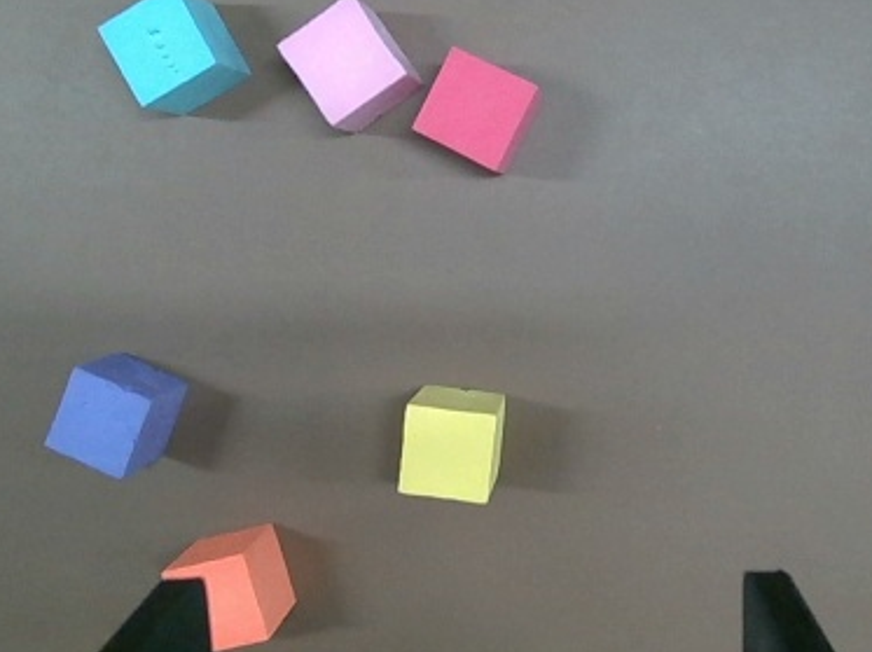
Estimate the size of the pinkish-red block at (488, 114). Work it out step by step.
Actual span: about 6.3 cm
Edge pixels: (434, 87), (524, 132)
Span in pixels = sqrt((524 - 434)^2 + (132 - 87)^2) = 101 px
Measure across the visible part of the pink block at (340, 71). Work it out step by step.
Actual span: about 6.3 cm
Edge pixels: (309, 94), (389, 37)
Span in pixels = sqrt((389 - 309)^2 + (94 - 37)^2) = 98 px
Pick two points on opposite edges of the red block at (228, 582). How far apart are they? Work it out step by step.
Actual span: about 7.9 cm
Edge pixels: (214, 535), (246, 643)
Span in pixels = sqrt((246 - 214)^2 + (643 - 535)^2) = 113 px
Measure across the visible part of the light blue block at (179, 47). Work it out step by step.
Actual span: about 7.3 cm
Edge pixels: (127, 79), (223, 22)
Span in pixels = sqrt((223 - 127)^2 + (79 - 22)^2) = 112 px
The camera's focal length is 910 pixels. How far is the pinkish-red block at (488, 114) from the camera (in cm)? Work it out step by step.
Depth = focal length * actual span / span in pixels = 910 * 6.3 / 101 = 56.8 cm
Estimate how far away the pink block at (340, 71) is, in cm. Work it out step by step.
Depth = focal length * actual span / span in pixels = 910 * 6.3 / 98 = 58.5 cm
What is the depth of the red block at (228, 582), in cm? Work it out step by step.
Depth = focal length * actual span / span in pixels = 910 * 7.9 / 113 = 63.6 cm
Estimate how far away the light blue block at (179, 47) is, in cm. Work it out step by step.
Depth = focal length * actual span / span in pixels = 910 * 7.3 / 112 = 59.3 cm
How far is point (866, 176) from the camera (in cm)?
60.8
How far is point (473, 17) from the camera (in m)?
0.620
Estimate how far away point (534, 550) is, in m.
0.644
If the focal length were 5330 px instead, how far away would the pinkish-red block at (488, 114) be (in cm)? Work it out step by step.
Depth = focal length * actual span / span in pixels = 5330 * 6.3 / 101 = 332.5 cm
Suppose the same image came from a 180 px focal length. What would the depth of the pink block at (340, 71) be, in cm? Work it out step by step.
Depth = focal length * actual span / span in pixels = 180 * 6.3 / 98 = 11.6 cm
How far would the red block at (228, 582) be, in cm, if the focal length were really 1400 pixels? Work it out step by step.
Depth = focal length * actual span / span in pixels = 1400 * 7.9 / 113 = 97.9 cm
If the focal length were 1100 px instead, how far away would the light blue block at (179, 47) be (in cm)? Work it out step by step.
Depth = focal length * actual span / span in pixels = 1100 * 7.3 / 112 = 71.7 cm
